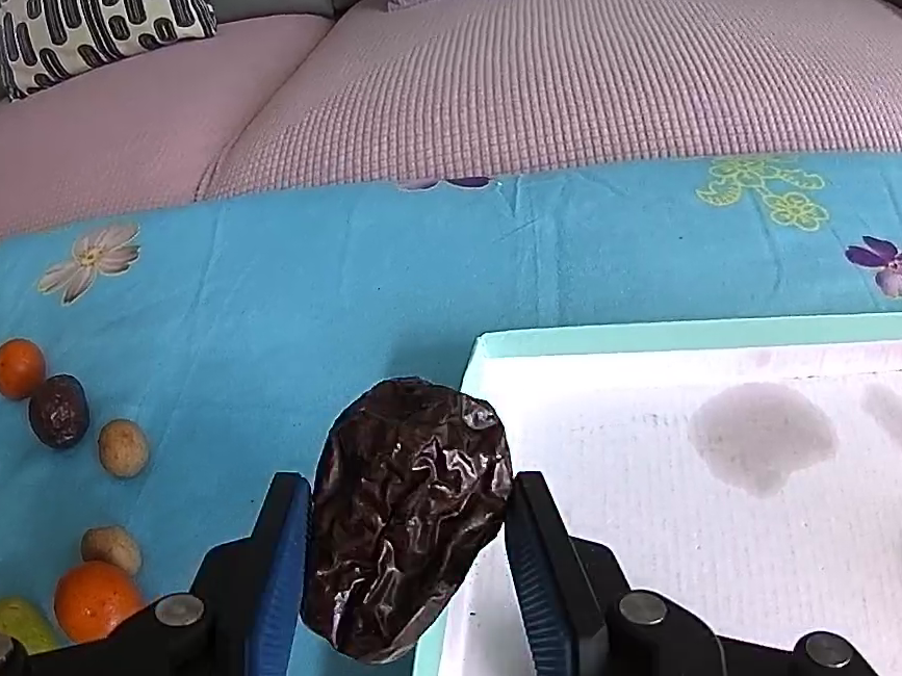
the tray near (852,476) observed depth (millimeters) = 187
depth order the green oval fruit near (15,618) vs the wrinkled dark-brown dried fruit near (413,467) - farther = green oval fruit
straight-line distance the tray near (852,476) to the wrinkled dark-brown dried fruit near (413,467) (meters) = 0.18
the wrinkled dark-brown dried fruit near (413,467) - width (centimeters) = 3
